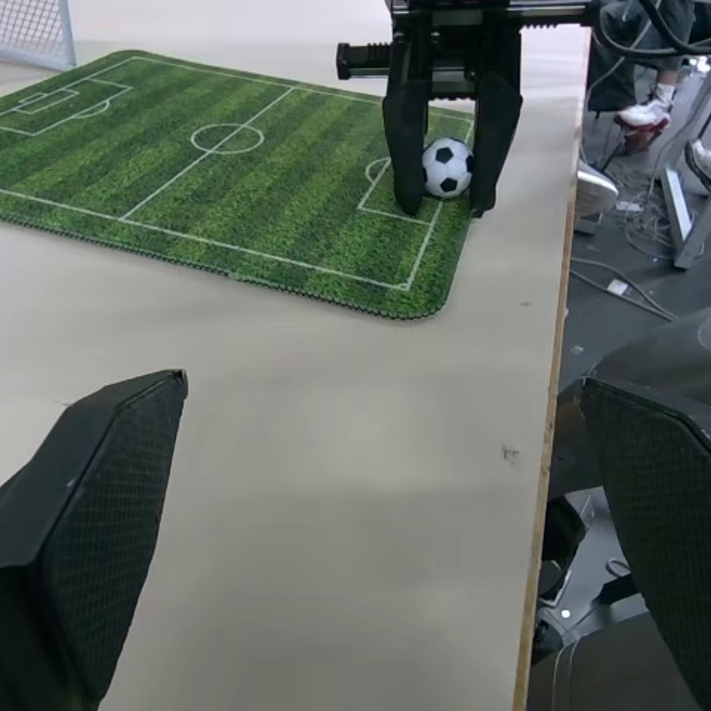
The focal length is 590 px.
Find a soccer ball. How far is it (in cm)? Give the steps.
Location: (449, 162)
Endpoints: (448, 138), (448, 197)
Span in pixels = 197 - 138 = 59 px
Real span: about 2.3 cm
Distance = focal length * real span / span in pixels = 590 * 2.3 / 59 = 23.0 cm
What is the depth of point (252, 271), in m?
0.193
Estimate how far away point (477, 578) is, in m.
0.122
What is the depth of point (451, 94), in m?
0.233
